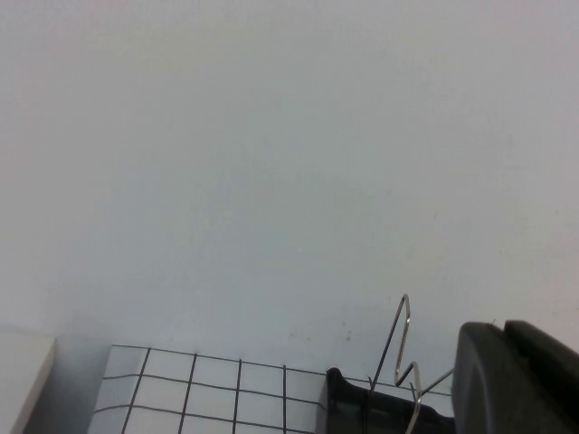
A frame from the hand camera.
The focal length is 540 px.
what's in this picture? a mostly blank, pale wall with a black wire grid, a black object and some bent metal wires along the bottom, plus a dark blurry shape in the lower right corner.
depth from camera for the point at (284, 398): That's 59.3 cm.
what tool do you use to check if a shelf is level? a spirit level
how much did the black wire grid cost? i can't tell its price from a photo.
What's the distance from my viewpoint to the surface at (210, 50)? That's 45.9 cm.
